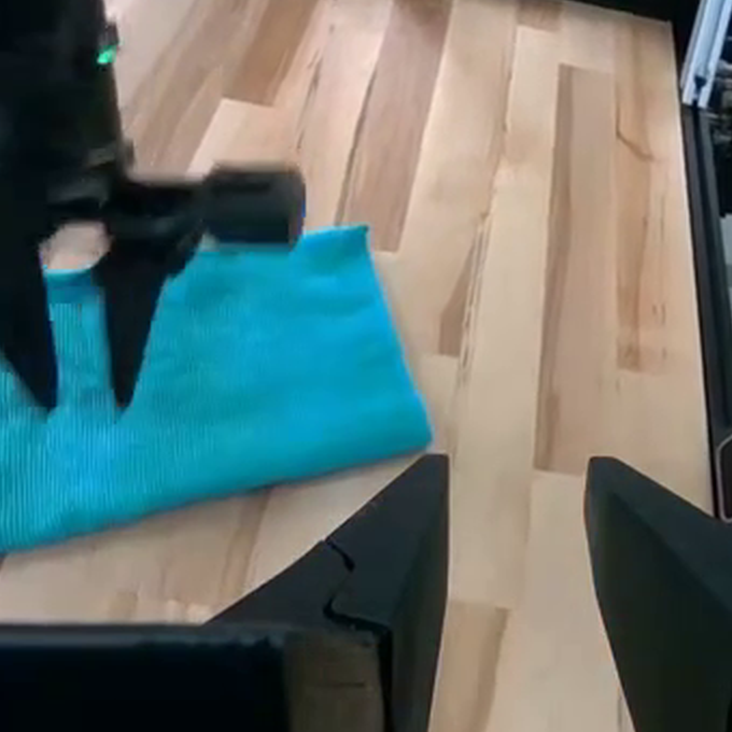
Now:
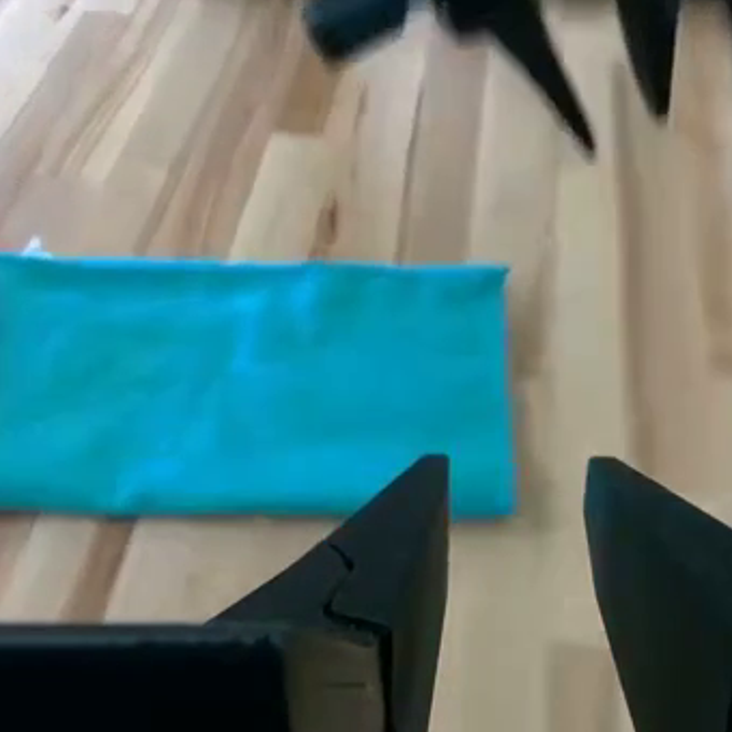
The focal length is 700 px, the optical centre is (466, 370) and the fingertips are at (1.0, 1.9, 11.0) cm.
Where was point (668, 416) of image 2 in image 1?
[573, 398]
